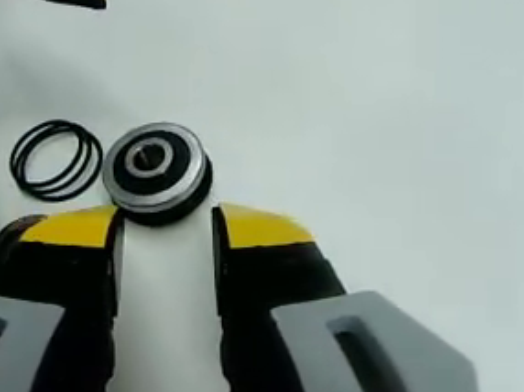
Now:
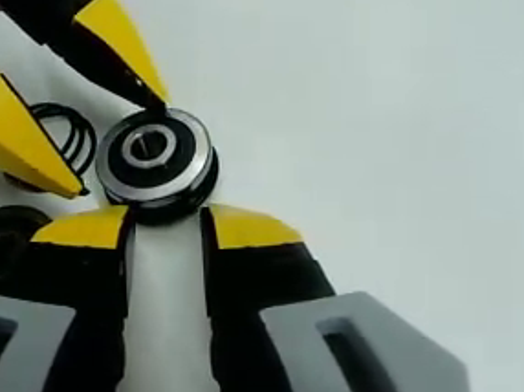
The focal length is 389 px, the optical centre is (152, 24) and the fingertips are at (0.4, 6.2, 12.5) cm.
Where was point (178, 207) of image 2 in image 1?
[174, 212]
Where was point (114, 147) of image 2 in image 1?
[118, 159]
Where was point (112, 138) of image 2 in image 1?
[116, 151]
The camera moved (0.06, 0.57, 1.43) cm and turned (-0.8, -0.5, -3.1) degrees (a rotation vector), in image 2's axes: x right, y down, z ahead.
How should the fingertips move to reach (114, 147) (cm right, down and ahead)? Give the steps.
Match in image 1: (118, 159)
Lens distortion: small
Corrected for the turn = (118, 159) rotated by (0.8, 0.5, 3.1) degrees = (115, 151)
Parallax in y = 151 - 147 = 4 px, too small to triangulate
Estimated depth ≈ 13.5 cm
Right of the camera ≈ -1.4 cm
Down from the camera ≈ 4.4 cm
Offset = (right, down, depth) - fingertips = (-1.4, 4.4, 13.5) - (0.4, 6.2, 12.5) = (-1.8, -1.8, 1.0) cm
Is that point where the fingertips would close? maybe
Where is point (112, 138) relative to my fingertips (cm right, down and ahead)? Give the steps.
Match in image 1: (116, 151)
Lens distortion: small
Corrected for the turn = (116, 151) rotated by (0.8, 0.5, 3.1) degrees = (113, 143)
Parallax in y = 143 - 138 = 5 px, too small to triangulate
Estimated depth ≈ 13.9 cm
Right of the camera = (x - centre x) * depth / focal length = (112 - 152) * 13.9 / 389 = -1.4 cm
Down from the camera = (y - centre y) * depth / focal length = (138 - 24) * 13.9 / 389 = 4.1 cm
Offset = (right, down, depth) - fingertips = (-1.4, 4.1, 13.9) - (0.4, 6.2, 12.5) = (-1.8, -2.1, 1.4) cm
Is that point where the fingertips would close? no
